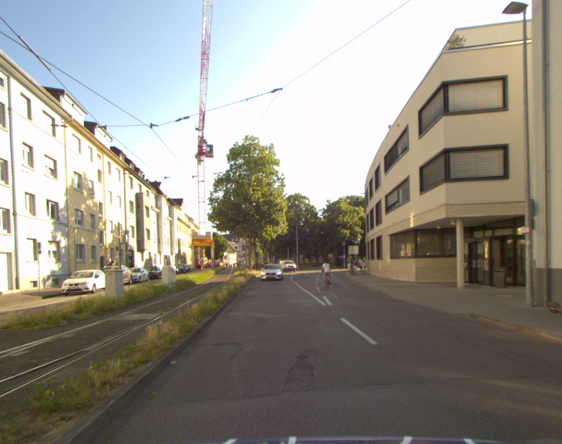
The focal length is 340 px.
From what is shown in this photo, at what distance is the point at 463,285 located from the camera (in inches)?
605

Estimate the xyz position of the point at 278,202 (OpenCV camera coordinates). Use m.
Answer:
(-0.25, -2.33, 44.15)

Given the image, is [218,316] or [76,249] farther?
[76,249]

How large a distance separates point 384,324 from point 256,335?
2973 millimetres

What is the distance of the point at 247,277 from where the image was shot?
90.7 ft

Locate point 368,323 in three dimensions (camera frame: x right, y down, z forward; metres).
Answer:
(2.11, 2.41, 7.81)

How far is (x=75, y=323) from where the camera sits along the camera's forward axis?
9.73m

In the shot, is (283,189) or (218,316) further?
(283,189)

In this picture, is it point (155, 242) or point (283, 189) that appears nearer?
point (283, 189)

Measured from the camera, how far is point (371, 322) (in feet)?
25.8

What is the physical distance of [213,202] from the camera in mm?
44120

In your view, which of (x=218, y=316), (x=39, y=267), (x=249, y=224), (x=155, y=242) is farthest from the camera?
(x=155, y=242)

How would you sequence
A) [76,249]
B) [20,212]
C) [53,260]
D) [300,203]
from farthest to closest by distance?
[300,203] → [76,249] → [53,260] → [20,212]

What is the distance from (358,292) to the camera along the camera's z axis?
15.4m

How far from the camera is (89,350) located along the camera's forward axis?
6746 millimetres

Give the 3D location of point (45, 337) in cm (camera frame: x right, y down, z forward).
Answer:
(-567, 280, 812)

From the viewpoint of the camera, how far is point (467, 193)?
49.8 ft

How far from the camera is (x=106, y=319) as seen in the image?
35.1ft

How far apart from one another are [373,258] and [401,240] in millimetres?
10084

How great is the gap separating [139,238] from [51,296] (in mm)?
27824

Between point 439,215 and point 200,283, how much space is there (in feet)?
64.7

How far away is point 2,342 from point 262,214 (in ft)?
115

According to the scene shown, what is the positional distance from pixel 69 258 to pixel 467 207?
91.6 feet
